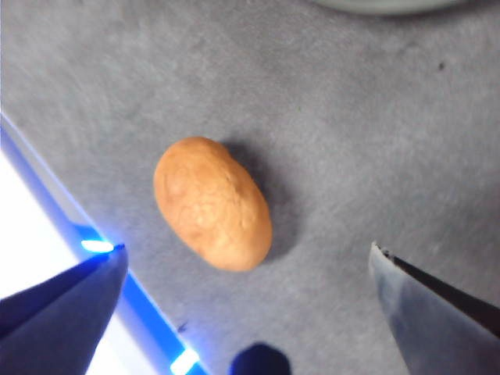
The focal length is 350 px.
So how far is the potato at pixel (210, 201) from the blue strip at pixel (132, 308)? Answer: 4.8 inches
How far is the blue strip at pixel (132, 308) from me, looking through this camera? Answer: 3.3 inches
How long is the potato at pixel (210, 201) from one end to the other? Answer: 3.6 inches
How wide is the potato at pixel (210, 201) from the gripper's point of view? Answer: 2.3 inches
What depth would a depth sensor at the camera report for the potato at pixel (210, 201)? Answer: 8.0 inches
